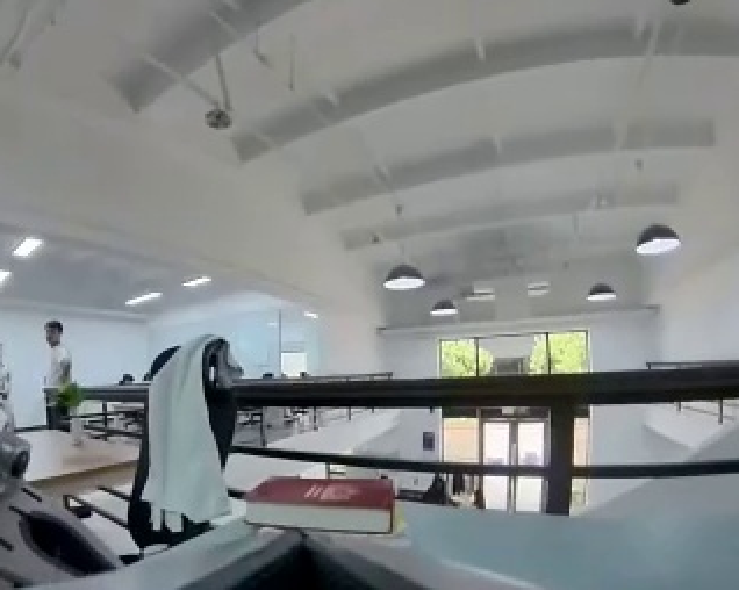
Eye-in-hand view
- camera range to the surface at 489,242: 616 cm
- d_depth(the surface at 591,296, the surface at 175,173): 233 cm
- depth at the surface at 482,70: 311 cm
